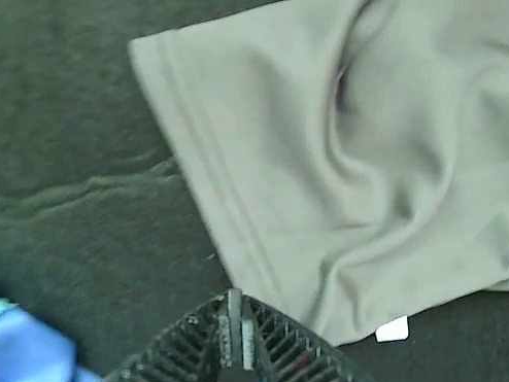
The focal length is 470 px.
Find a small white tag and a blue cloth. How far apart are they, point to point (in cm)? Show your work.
Small white tag: pixel (394, 331), depth ≈ 24.0 cm
Blue cloth: pixel (3, 359), depth ≈ 22.5 cm
Difference across the image ≈ 19.1 cm
Depth difference = 24.0 - 22.5 = 1.5 cm
Straight-line distance = √(difference across the image² + depth difference²) = √(19.1² + 1.5²) = 19.2 cm
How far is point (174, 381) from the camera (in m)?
0.097
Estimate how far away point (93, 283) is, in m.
0.230
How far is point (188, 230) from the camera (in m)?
0.220
